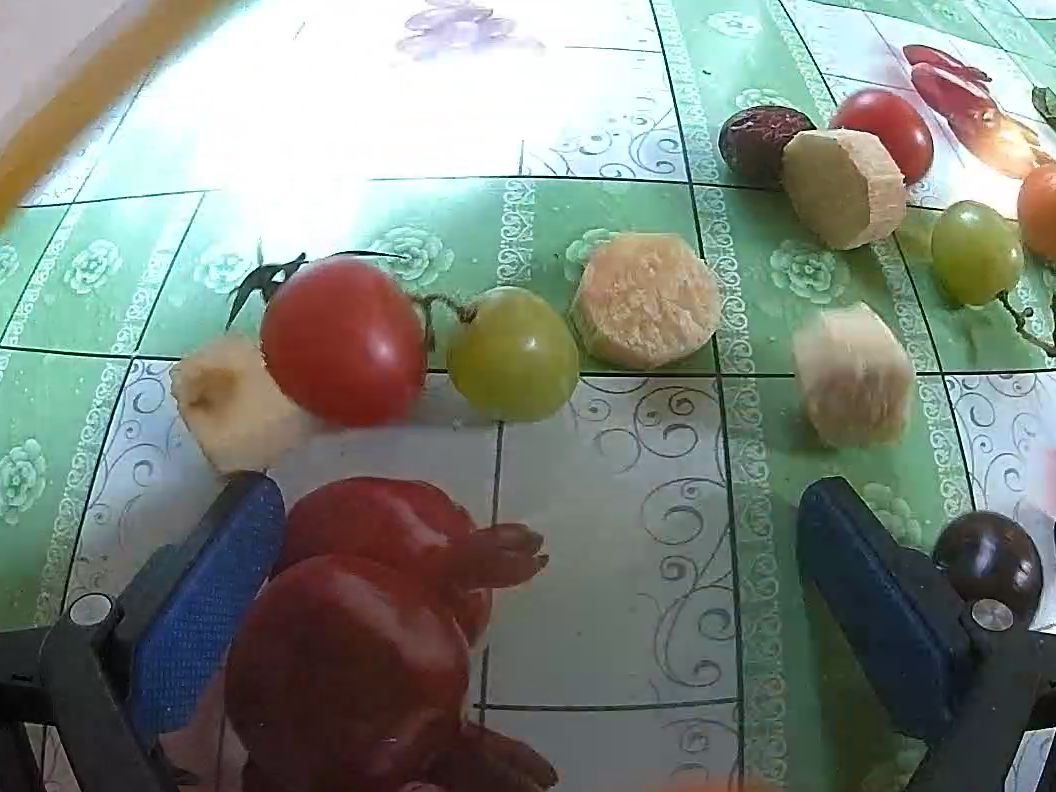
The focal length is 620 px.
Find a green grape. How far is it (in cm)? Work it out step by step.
Pixel: (511, 353)
Edge pixels: (463, 325), (572, 393)
Span in pixels = √((572 - 463)² + (393 - 325)²) = 128 px
Actual span ≈ 2.4 cm
Distance = focal length · actual span / span in pixels = 620 · 2.4 / 128 = 11.6 cm
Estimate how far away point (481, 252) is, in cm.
14.8
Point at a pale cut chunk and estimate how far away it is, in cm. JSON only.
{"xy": [229, 400], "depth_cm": 9.9}
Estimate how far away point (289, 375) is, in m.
0.108
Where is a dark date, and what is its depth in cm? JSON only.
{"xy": [759, 134], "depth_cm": 15.1}
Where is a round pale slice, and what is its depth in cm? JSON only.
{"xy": [647, 299], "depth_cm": 12.6}
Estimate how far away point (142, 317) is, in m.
0.138
